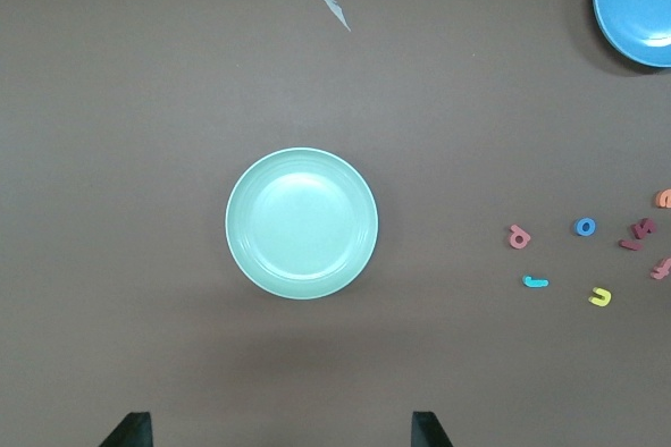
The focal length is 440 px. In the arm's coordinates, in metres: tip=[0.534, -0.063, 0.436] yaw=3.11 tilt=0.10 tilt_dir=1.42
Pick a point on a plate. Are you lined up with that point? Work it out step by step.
Plate: at (301, 222)
Spot straight below the gripper: (307, 241)
Error right in the image ≈ -0.008 m
Error up in the image ≈ 0.026 m
Image right, in the arm's axes = (cos(yaw), sin(yaw)) = (cos(3.11), sin(3.11)) = (-1.000, 0.032)
Image up, in the arm's axes = (-sin(yaw), cos(yaw)) = (-0.032, -1.000)
Move = error right × image right + error up × image up = -0.008 × (-1.000, 0.032) + 0.026 × (-0.032, -1.000) = (0.007, -0.026) m
Goal = tip + move = (0.534, -0.063) + (0.007, -0.026) = (0.541, -0.089) m
Length of the move = √(0.007² + (-0.026)²) = 0.027 m
Lined up (within 0.02 m)? 0.027 ≥ 0.02, so no
